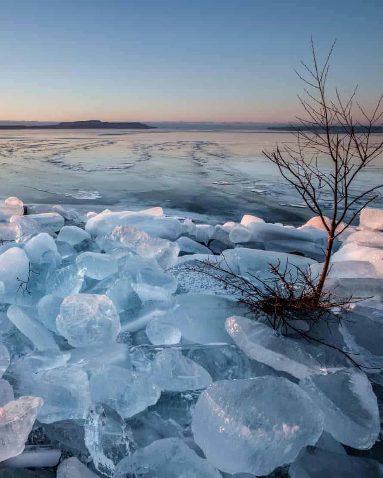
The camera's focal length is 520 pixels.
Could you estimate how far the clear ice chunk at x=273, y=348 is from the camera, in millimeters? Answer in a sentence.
Looking through the camera, the clear ice chunk at x=273, y=348 is about 2303 millimeters away.

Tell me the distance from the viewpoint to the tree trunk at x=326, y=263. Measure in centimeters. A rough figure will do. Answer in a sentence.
The distance between the lens and the tree trunk at x=326, y=263 is 267 centimeters.

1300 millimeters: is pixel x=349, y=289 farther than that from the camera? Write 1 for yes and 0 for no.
1

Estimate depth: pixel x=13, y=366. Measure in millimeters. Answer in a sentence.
The distance between the lens and pixel x=13, y=366 is 2267 millimeters.

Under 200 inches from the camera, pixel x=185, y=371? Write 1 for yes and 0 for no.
1

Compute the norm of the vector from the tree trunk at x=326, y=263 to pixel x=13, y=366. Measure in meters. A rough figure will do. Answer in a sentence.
The distance separating the tree trunk at x=326, y=263 and pixel x=13, y=366 is roughly 1.57 meters.

